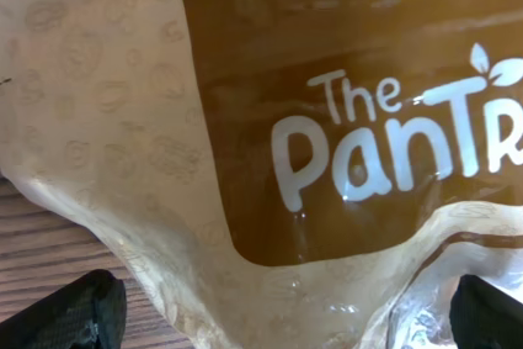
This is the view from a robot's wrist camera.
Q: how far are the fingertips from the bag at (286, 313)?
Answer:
0.008 m
